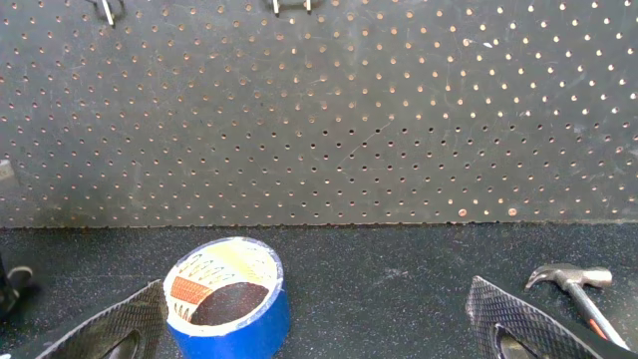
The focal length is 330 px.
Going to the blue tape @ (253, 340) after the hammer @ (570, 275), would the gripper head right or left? Left.
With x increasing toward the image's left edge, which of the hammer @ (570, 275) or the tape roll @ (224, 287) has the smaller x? The hammer.
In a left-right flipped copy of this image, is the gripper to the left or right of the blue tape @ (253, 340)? Left.
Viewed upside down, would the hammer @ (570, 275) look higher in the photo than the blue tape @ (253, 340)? No.
